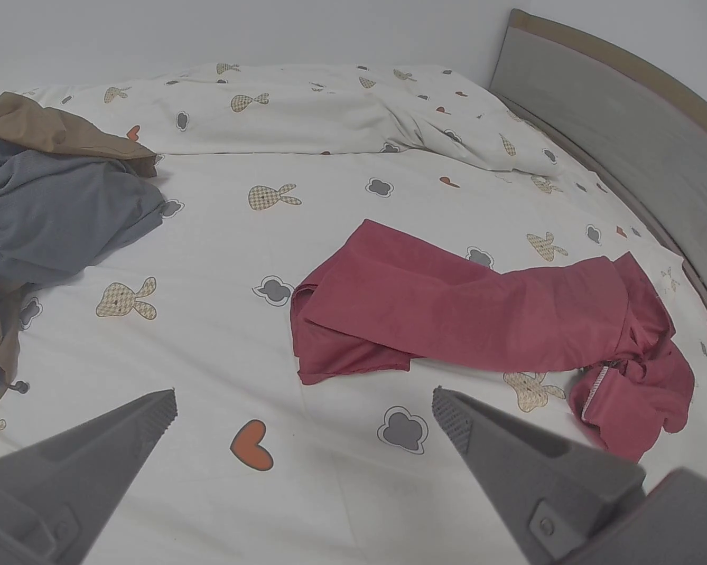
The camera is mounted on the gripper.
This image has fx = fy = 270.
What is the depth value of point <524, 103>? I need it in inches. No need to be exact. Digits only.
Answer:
37
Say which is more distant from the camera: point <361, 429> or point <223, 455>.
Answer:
point <361, 429>
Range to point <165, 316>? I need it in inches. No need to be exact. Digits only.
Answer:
10
